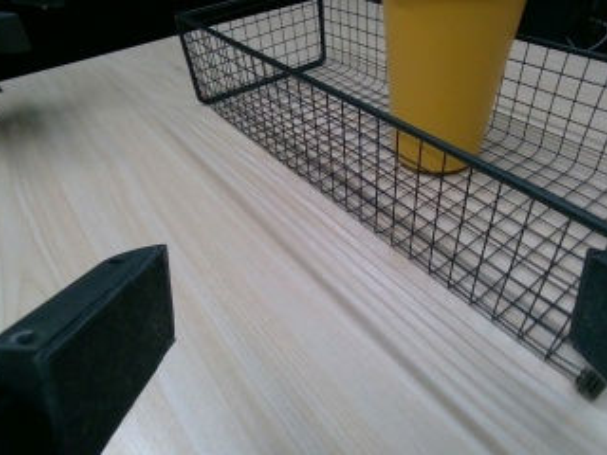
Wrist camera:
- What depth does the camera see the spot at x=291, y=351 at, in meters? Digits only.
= 0.187
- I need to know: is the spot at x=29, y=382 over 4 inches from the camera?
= no
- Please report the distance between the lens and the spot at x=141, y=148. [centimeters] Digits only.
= 34.0
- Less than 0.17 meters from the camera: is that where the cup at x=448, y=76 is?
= no
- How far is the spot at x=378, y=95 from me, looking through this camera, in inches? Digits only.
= 14.7
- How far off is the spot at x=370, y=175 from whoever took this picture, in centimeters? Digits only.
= 28.0
